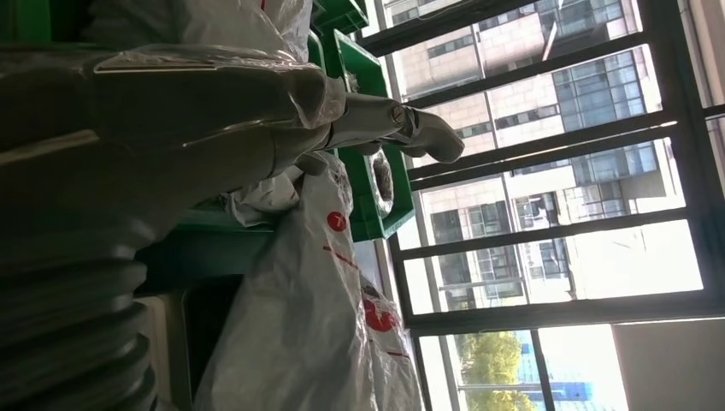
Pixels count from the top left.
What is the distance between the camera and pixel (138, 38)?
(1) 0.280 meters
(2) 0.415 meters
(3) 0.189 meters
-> 1
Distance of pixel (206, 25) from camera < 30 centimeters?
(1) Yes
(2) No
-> 1
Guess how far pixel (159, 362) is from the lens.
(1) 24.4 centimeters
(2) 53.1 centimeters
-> 1
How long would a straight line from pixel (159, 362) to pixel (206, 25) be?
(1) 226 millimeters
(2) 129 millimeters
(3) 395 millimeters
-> 1
